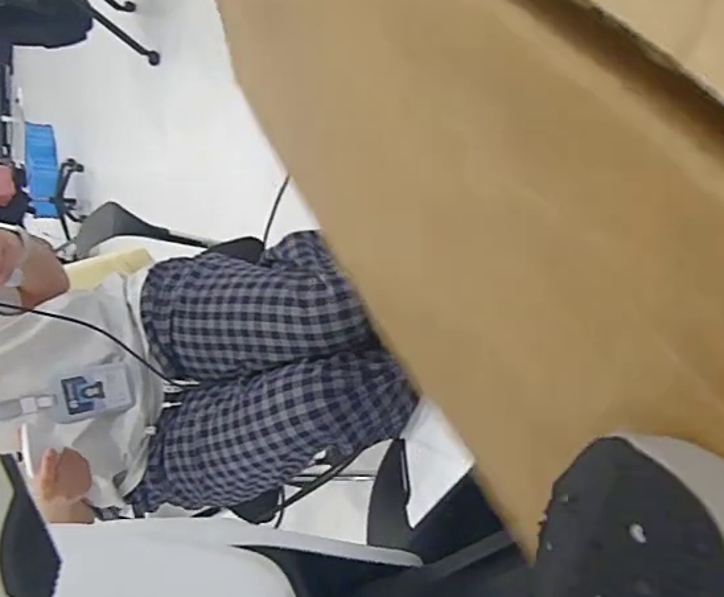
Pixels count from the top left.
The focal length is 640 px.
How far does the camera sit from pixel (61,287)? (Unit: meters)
That's 0.918 meters.
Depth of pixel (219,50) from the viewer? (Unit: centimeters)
I'd say 219.6 centimeters.
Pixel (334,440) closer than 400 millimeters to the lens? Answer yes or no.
No
